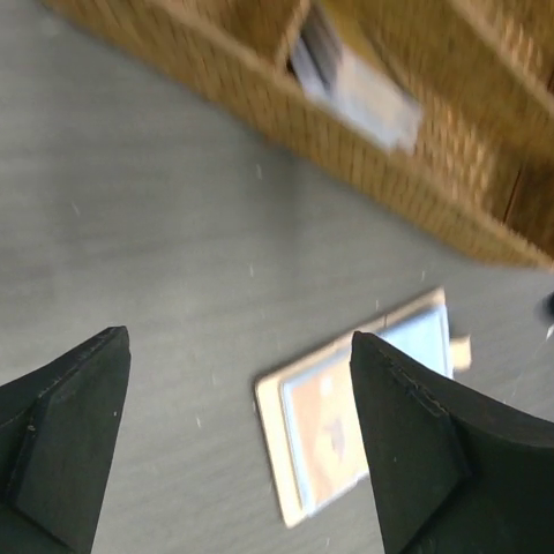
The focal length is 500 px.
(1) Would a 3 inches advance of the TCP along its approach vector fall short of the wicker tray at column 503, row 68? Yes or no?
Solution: yes
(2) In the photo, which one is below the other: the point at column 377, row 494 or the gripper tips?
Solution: the point at column 377, row 494
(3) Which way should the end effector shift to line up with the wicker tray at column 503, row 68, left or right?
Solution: right
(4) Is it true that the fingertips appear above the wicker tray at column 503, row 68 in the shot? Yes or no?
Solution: no
